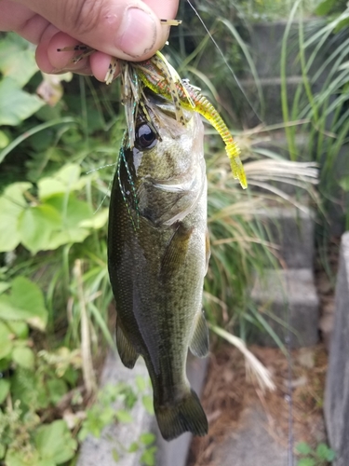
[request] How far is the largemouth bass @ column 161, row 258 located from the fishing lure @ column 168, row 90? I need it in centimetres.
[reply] 7.5 cm
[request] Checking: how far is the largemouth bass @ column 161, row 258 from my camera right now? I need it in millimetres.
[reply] 274 mm
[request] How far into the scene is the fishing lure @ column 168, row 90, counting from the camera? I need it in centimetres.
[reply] 24.0 cm
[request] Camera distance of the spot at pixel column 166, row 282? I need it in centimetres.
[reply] 28.1 cm
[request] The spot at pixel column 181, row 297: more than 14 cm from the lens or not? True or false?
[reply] True
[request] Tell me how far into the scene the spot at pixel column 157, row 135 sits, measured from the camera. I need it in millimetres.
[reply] 255 mm
